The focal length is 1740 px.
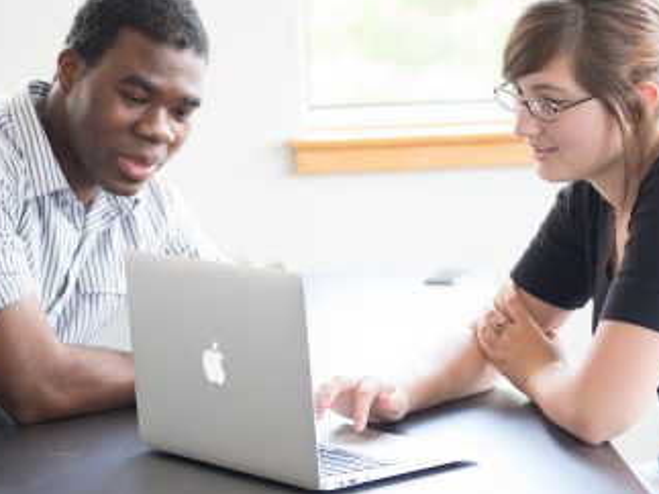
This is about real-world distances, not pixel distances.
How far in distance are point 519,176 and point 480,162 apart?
0.09 m

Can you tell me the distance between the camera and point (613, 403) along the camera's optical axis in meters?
1.92

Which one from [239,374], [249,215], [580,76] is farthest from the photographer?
[249,215]

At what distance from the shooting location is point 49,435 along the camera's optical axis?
2031 mm

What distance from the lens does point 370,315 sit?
2591mm

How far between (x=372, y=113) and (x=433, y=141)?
0.24 metres

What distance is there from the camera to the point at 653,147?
6.96ft

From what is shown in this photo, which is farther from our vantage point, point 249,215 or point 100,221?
point 249,215

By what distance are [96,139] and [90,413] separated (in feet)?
1.36

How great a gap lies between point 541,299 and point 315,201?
1215 mm

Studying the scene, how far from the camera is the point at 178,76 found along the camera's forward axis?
2.35 metres

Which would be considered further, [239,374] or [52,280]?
[52,280]

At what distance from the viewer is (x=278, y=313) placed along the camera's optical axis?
67.1 inches

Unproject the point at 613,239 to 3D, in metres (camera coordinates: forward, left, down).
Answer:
(2.26, -0.37, -0.01)

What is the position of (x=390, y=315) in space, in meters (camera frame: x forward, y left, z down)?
(2.58, -0.09, 0.10)

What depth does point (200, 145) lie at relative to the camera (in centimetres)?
352

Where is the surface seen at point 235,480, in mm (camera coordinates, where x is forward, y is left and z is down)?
(1789, 97, 241)

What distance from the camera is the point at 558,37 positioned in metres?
2.12

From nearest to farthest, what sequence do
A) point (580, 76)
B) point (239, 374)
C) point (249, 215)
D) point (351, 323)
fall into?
point (239, 374) → point (580, 76) → point (351, 323) → point (249, 215)

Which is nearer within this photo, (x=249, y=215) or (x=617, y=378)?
(x=617, y=378)

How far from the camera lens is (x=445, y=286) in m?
2.79

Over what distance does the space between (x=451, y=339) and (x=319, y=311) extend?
0.44 metres

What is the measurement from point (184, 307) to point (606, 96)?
0.61 m
